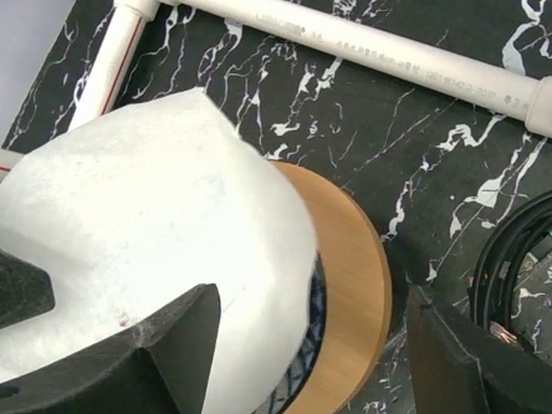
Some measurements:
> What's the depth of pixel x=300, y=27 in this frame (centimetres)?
38.7 cm.
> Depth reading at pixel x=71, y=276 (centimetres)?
16.9 cm.
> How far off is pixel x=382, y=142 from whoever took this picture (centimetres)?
37.0 cm.
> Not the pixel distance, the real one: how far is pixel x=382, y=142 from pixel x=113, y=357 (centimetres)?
30.3 cm.
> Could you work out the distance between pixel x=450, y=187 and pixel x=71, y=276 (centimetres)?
24.9 cm.
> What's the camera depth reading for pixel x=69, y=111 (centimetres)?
51.8 cm.
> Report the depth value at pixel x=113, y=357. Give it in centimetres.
9.4 cm.
